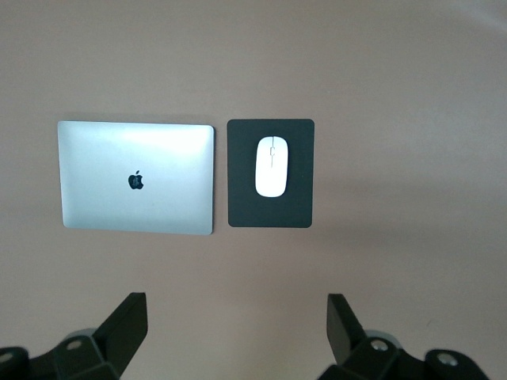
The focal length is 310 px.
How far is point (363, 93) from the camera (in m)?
0.564
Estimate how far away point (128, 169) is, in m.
0.592
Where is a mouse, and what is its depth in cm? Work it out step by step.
Location: (272, 162)
Opposite edges: (269, 197), (273, 136)
Apparent size = √((273 − 269)² + (197 − 136)²) = 61 px
Physical size ≈ 11.4 cm
Depth = focal length × physical size ÷ apparent size = 310 × 11.4 ÷ 61 = 57.9 cm
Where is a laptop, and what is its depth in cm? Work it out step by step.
Location: (132, 176)
Opposite edges: (60, 175), (212, 180)
Apparent size = √((212 − 60)² + (180 − 175)²) = 152 px
Physical size ≈ 30.4 cm
Depth = focal length × physical size ÷ apparent size = 310 × 30.4 ÷ 152 = 62.0 cm
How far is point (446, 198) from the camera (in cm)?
58.6
